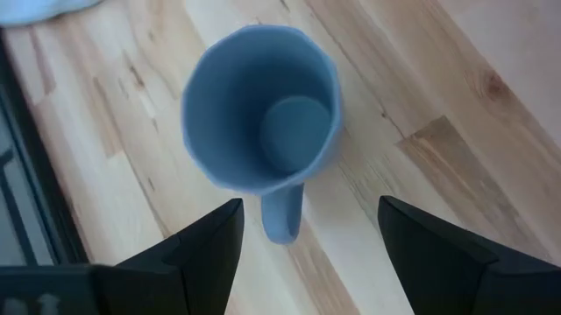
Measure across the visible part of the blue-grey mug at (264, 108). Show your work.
Real size ~ 8.9 cm
Endpoints: (229, 188), (299, 31)
Apparent size = sqrt((299 - 229)**2 + (188 - 31)**2) = 172 px
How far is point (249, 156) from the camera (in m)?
0.21
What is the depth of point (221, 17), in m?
0.27
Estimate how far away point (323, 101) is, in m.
0.22
